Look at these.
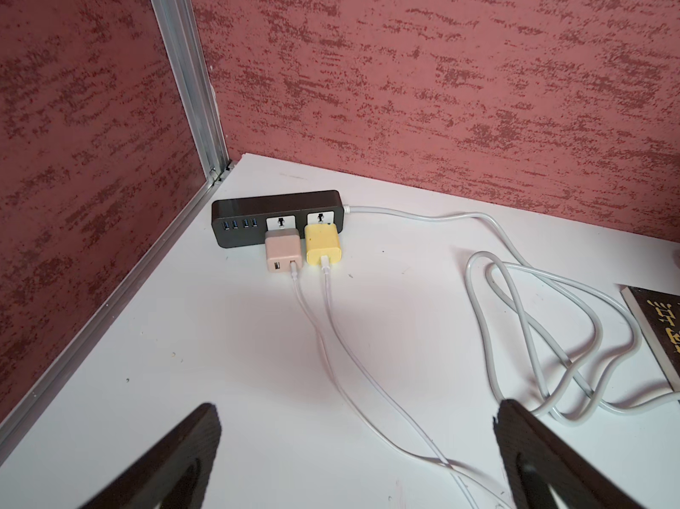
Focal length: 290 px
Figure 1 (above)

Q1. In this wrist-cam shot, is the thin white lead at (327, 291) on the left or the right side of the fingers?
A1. left

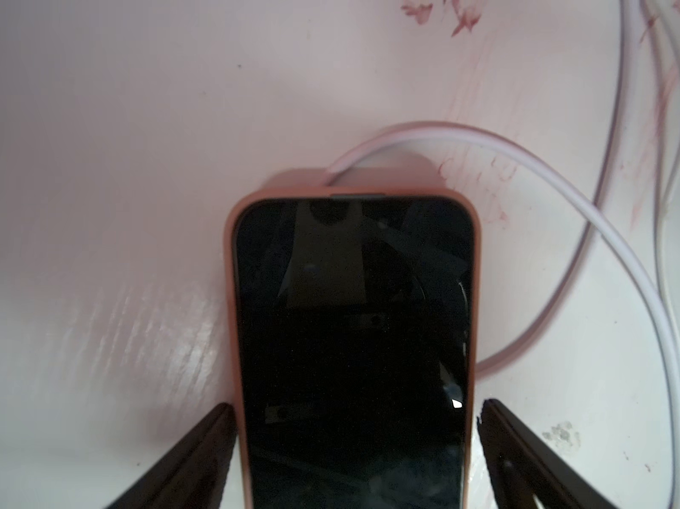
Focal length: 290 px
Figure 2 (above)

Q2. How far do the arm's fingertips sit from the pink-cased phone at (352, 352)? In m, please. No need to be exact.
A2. 0.02m

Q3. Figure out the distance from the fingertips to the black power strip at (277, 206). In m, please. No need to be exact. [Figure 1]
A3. 0.29m

